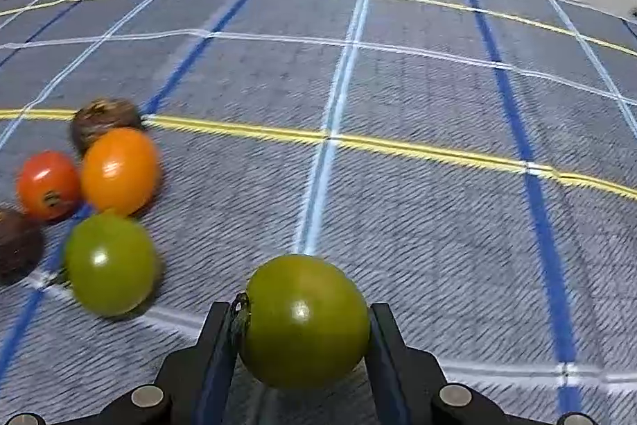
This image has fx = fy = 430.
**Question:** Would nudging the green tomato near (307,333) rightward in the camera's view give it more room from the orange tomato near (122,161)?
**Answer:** yes

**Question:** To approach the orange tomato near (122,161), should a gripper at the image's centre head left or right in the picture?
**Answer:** left

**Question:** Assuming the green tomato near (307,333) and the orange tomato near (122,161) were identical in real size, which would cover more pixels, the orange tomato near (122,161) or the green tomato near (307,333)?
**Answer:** the green tomato

